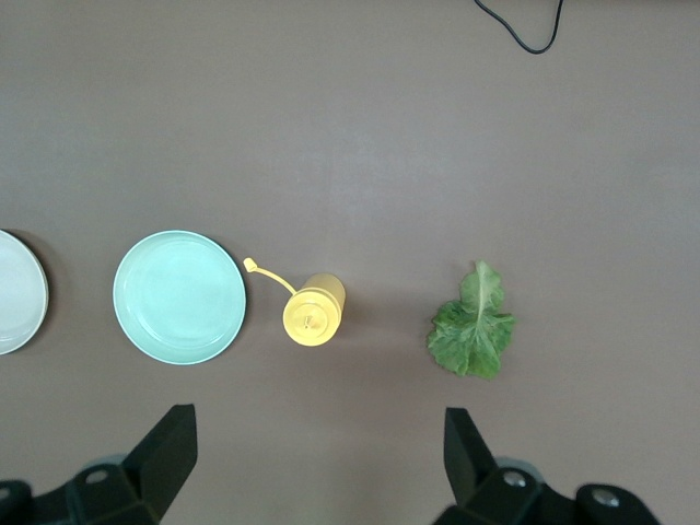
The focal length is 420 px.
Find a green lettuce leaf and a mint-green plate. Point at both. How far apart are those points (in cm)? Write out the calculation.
Green lettuce leaf: pixel (473, 335), depth ≈ 60.4 cm
Mint-green plate: pixel (178, 298), depth ≈ 63.2 cm
Gap in the image plane ≈ 43.5 cm
Depth gap = 63.2 − 60.4 = 2.8 cm
Straight-line distance = √(gap in the image plane² + depth gap²) = √(43.5² + 2.8²) = 43.6 cm
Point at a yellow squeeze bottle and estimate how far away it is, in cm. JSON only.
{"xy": [312, 311], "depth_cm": 45.3}
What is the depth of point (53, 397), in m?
0.668
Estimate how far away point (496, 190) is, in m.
0.598
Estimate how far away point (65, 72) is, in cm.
61.4
